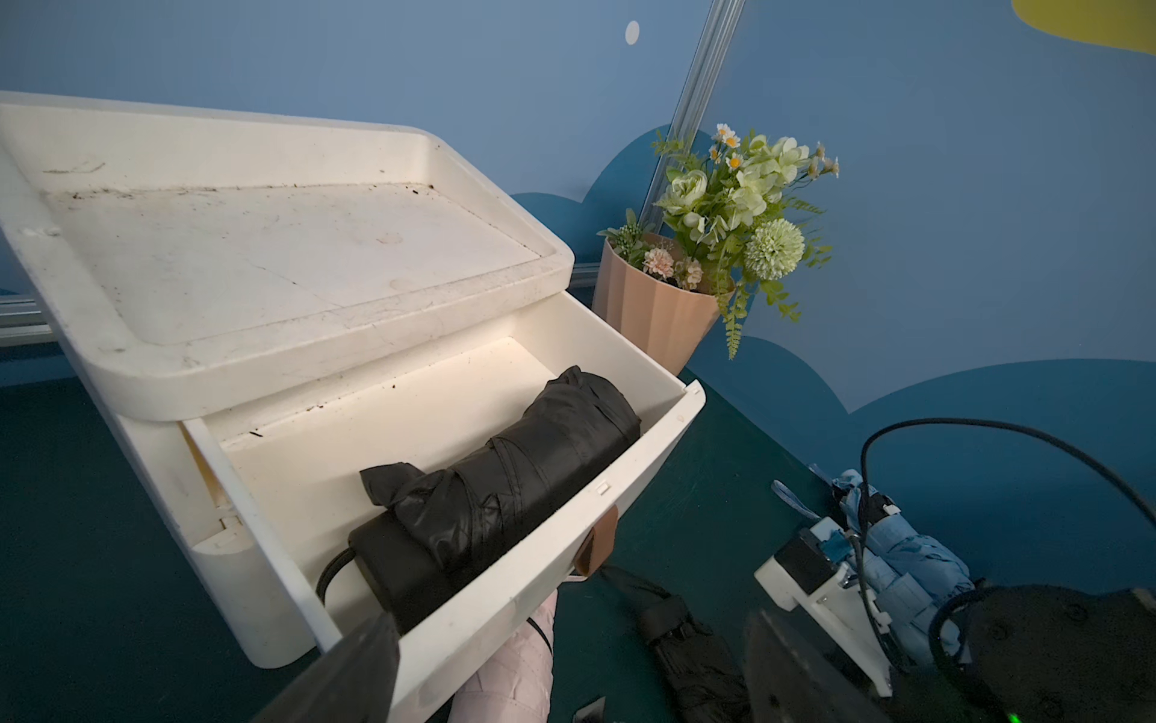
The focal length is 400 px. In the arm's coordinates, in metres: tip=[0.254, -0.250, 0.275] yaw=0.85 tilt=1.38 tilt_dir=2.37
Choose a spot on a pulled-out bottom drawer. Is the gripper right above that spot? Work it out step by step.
Pulled-out bottom drawer: pixel (419, 408)
Where the gripper would land: (539, 674)
Gap right in the picture ≈ -0.078 m
Gap up in the picture ≈ 0.158 m
Picture right, in the arm's axes = (cos(yaw), sin(yaw)) = (cos(0.85), sin(0.85)) = (0.660, 0.751)
Picture up, in the arm's axes = (-sin(yaw), cos(yaw)) = (-0.751, 0.660)
Move = gap right × picture right + gap up × picture up = -0.078 × (0.660, 0.751) + 0.158 × (-0.751, 0.660) = (-0.170, 0.046) m
New position = tip + move = (0.254, -0.250) + (-0.170, 0.046) = (0.084, -0.204) m
Length of the move = √((-0.170)² + 0.046²) = 0.176 m
Lined up (within 0.02 m)? 0.176 ≥ 0.02, so no
